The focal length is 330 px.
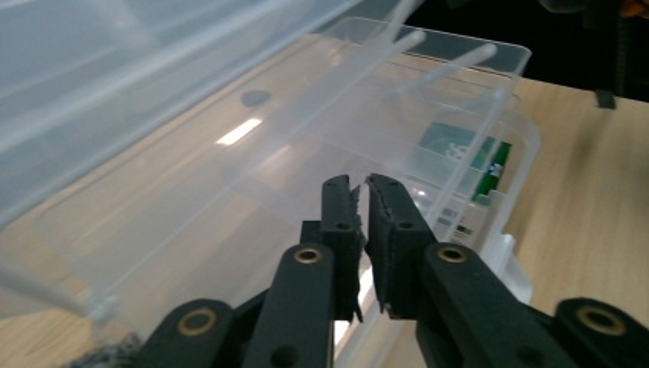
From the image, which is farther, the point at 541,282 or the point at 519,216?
the point at 519,216

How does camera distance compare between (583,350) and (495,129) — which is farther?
(495,129)

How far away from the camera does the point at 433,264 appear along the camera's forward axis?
2.62 inches

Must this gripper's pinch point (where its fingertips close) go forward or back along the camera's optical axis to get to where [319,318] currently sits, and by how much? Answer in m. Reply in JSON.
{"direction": "back", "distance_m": 0.059}

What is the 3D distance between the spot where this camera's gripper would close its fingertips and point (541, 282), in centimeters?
25.8

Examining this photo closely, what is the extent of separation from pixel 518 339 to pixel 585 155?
437 millimetres

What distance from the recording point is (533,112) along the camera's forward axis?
447 millimetres

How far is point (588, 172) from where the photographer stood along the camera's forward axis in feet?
1.20

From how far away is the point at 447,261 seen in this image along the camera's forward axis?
0.222 ft

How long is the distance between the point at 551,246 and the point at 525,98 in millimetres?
254

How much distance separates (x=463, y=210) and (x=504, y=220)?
40mm

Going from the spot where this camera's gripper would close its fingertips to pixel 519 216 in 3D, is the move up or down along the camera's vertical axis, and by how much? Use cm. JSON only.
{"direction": "down", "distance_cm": 2.6}

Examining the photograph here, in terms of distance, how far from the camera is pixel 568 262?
0.29 m

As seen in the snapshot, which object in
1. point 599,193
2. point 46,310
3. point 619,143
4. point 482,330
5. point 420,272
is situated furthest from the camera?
point 619,143

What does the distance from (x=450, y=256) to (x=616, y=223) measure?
1.162 ft

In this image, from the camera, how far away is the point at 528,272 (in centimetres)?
29.2

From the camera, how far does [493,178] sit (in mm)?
273

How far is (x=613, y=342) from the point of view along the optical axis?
5.0cm

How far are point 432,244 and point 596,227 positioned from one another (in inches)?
13.37

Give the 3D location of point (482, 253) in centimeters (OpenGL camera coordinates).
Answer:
(9.8, -4.4, -20.6)

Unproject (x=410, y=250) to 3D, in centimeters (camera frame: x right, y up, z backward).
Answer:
(2.0, -1.5, -7.6)

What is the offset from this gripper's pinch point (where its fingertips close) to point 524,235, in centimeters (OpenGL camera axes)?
(18.2, -4.2, -20.5)

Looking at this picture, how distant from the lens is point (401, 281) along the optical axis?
0.08 m

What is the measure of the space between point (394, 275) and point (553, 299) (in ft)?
0.89

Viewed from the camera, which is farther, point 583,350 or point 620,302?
point 620,302

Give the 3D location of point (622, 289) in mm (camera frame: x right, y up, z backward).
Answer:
(247, -87, -274)

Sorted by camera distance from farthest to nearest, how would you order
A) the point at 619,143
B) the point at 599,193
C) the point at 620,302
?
the point at 619,143 → the point at 599,193 → the point at 620,302
